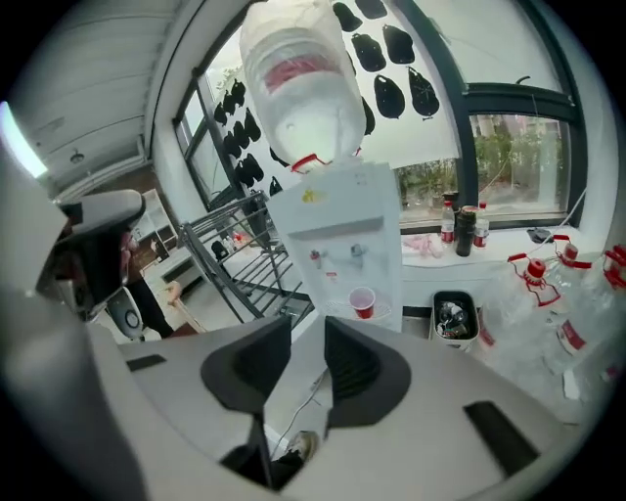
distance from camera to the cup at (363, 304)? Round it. 42 cm
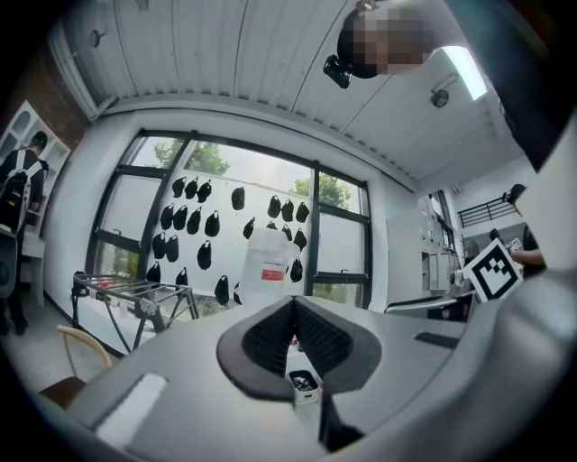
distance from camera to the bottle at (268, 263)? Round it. 73 cm
